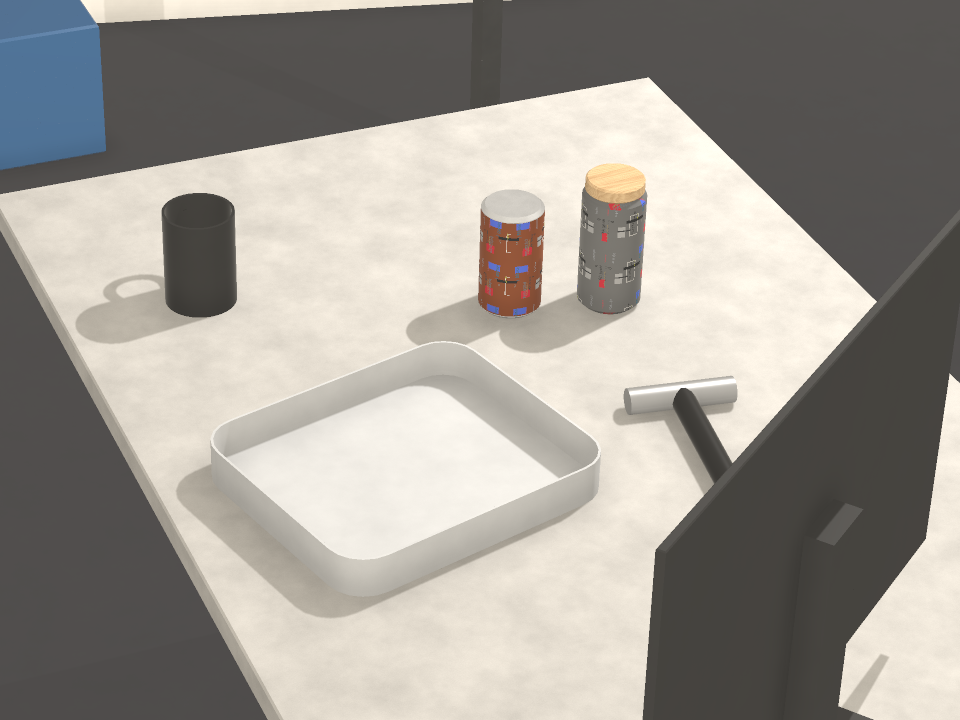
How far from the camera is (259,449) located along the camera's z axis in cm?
263.3

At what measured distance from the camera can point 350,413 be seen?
268.8cm

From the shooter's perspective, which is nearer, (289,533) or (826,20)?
(289,533)

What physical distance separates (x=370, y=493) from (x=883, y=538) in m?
0.530

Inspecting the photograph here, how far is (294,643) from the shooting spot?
2.393 metres

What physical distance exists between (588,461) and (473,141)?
2.177 feet

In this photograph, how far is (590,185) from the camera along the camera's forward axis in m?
2.787

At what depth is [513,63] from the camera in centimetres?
492.4

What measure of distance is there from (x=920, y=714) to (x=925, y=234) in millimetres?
2205

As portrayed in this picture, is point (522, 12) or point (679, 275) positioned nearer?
point (679, 275)

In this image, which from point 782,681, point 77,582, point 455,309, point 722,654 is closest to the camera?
point 722,654

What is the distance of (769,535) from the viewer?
200.7cm

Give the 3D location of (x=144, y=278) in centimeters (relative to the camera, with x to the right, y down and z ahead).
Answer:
(-35.6, -8.6, 289.5)

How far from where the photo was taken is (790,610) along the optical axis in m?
2.111

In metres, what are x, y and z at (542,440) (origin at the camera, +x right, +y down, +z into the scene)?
(0.061, 0.078, 2.658)

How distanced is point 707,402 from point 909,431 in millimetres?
471

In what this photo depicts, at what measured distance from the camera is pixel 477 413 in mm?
2694
